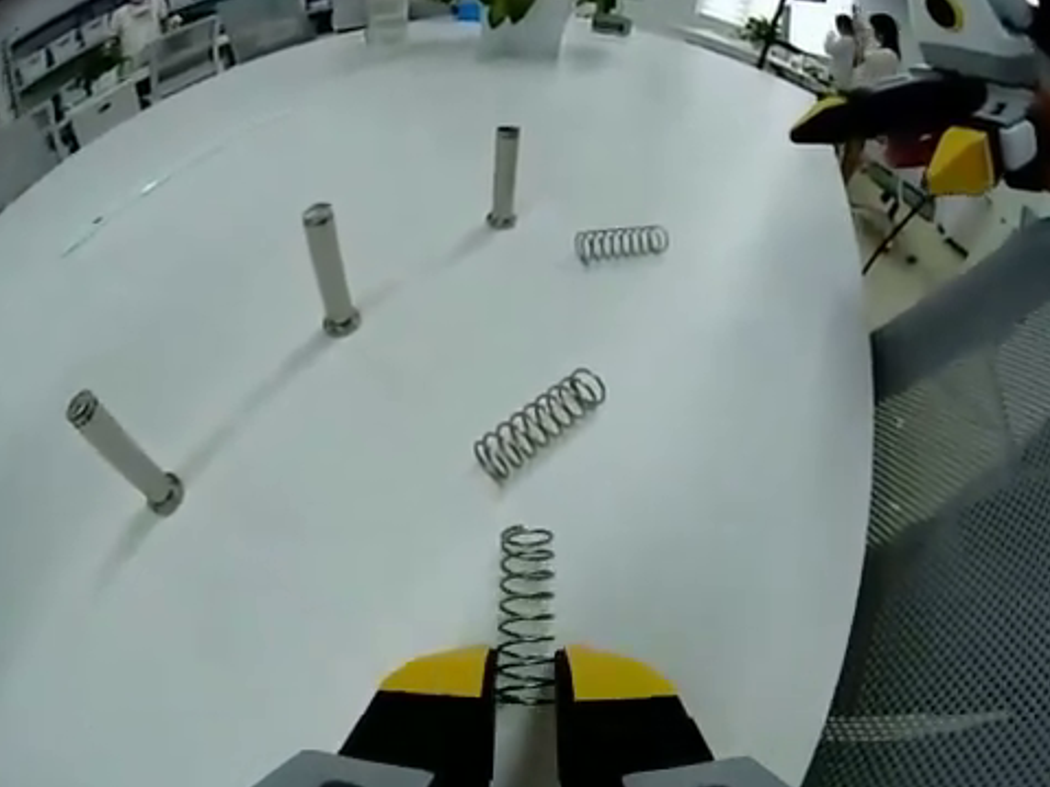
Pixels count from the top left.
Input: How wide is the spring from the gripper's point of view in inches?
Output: 0.6
